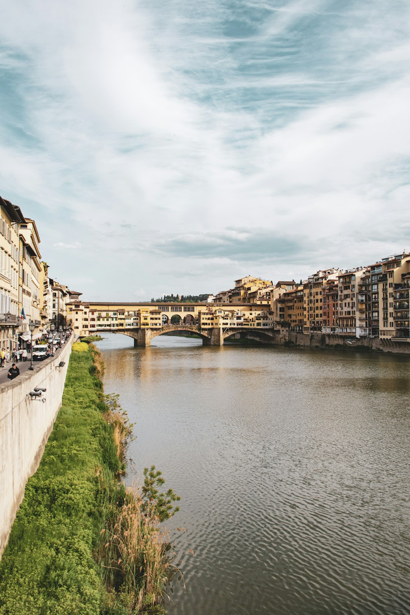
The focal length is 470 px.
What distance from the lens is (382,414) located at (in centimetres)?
2750

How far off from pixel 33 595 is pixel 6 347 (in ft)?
87.6

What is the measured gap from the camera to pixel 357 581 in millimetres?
10750

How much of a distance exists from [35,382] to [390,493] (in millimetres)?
11906

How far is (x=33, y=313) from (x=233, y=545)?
1717 inches

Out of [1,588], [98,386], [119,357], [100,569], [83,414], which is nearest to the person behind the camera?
[1,588]

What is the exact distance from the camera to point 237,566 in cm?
1130

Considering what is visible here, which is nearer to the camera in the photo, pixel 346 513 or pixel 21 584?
pixel 21 584

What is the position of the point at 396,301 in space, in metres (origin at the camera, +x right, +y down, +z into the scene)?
(28.45, -0.82, 69.44)

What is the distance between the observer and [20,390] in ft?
34.5

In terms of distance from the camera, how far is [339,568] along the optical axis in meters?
11.2

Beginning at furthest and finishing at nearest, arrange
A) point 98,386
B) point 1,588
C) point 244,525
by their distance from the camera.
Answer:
point 98,386, point 244,525, point 1,588

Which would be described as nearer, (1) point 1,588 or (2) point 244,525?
(1) point 1,588

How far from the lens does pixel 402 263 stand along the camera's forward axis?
69.6 meters

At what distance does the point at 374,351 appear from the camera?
72375 millimetres

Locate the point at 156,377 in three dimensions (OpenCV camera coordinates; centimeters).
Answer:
(-474, 682, 4562)

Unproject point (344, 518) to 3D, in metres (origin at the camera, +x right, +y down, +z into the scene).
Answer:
(4.10, 6.20, 13.75)

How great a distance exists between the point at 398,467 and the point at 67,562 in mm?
13397

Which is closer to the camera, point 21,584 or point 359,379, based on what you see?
point 21,584

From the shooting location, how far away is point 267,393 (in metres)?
35.5

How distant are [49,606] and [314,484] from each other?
1082cm

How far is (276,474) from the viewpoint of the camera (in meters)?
17.3

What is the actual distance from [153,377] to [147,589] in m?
35.9
